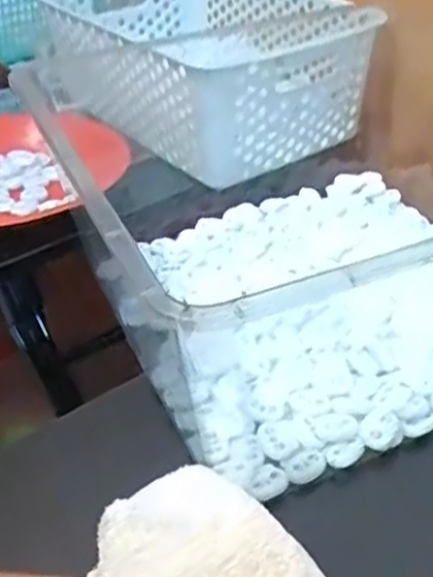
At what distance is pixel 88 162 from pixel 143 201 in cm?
11.3

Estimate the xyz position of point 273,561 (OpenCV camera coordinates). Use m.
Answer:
(0.023, 0.111, 0.283)

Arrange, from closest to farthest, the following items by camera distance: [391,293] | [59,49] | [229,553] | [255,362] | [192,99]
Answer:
[229,553] → [255,362] → [391,293] → [192,99] → [59,49]

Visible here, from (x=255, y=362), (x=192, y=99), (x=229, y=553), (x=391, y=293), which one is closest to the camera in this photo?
(x=229, y=553)

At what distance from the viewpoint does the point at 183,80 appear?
0.559m

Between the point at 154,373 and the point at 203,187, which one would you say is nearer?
the point at 154,373

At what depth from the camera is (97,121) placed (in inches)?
25.66

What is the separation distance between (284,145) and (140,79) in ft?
0.448

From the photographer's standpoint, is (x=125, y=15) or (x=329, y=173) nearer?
(x=329, y=173)

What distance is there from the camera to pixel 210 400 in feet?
1.270

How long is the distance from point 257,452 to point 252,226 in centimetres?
21.4

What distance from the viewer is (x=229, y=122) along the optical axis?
572 millimetres

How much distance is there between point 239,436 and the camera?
0.367 meters

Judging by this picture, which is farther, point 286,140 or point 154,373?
point 286,140

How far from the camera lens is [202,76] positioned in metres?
0.549

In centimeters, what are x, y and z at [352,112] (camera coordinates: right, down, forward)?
(12.9, -16.6, 66.5)

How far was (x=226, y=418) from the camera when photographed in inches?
14.89

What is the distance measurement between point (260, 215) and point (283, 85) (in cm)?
12.1

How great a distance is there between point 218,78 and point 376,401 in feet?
0.964

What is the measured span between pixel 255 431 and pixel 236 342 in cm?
6.1

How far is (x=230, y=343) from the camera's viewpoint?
1.331ft

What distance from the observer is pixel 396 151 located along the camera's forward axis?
0.636 m

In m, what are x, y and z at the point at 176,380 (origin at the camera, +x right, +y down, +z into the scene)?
(-0.023, 0.052, 0.399)
